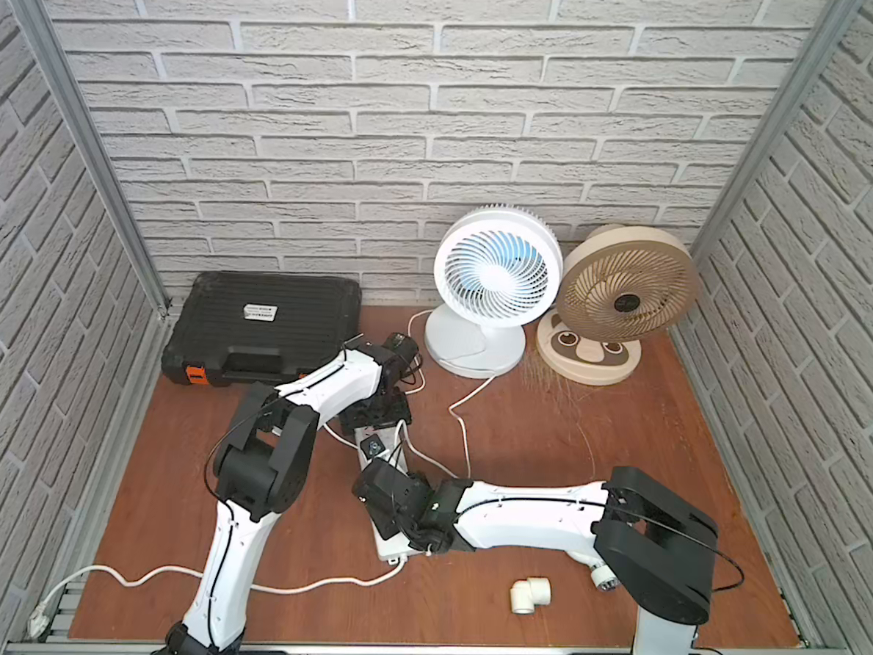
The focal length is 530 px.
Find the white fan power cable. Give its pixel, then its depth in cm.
(460, 399), 105.2 cm
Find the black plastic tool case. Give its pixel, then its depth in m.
(233, 330), 1.088 m
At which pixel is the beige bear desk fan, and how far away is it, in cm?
(623, 288), 92.1 cm
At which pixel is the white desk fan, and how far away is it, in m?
(497, 270), 0.905 m
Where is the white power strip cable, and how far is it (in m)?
(37, 623), 0.826 m
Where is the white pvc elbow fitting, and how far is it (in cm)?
(525, 594), 80.9 cm
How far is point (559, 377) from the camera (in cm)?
110.6
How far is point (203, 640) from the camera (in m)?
0.643
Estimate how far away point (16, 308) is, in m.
0.781
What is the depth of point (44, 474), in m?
0.852
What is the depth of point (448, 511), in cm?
62.9
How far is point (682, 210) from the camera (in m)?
1.075
